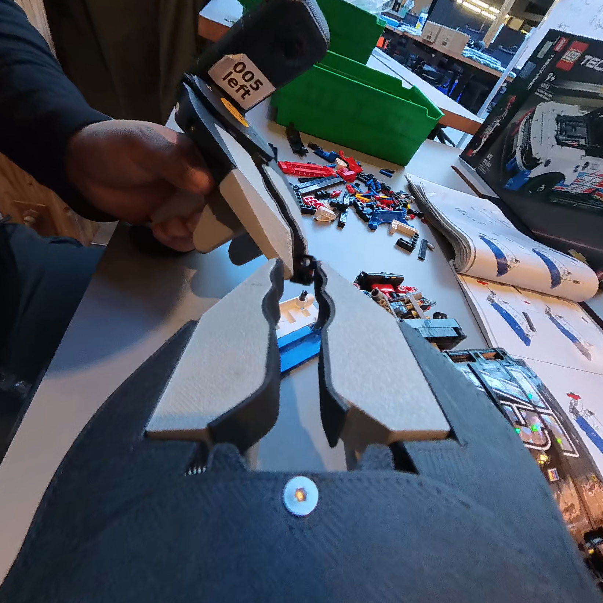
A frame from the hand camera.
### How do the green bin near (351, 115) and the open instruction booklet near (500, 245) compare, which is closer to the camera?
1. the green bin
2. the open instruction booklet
2. the open instruction booklet

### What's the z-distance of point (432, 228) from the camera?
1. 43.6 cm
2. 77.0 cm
1. 43.6 cm

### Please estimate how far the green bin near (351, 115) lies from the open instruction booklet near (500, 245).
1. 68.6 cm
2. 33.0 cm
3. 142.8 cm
2. 33.0 cm

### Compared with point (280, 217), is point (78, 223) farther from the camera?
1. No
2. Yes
2. Yes

